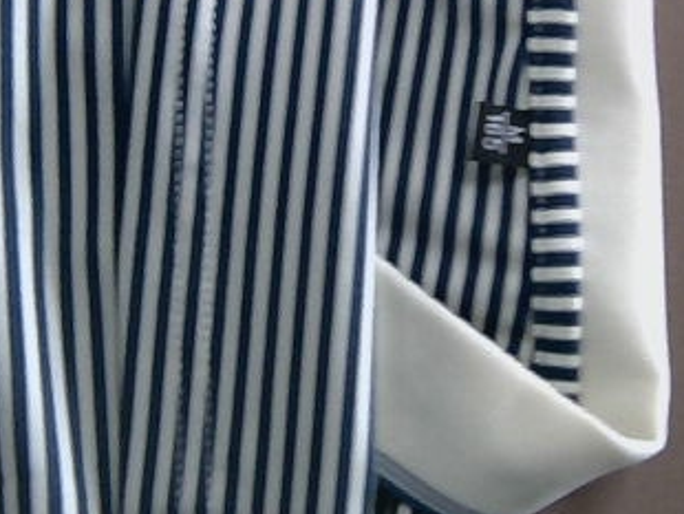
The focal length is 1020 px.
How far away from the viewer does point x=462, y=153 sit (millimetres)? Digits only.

237

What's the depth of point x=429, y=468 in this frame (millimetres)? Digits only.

227

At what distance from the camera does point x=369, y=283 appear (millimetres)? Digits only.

225

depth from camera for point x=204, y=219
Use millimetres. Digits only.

229

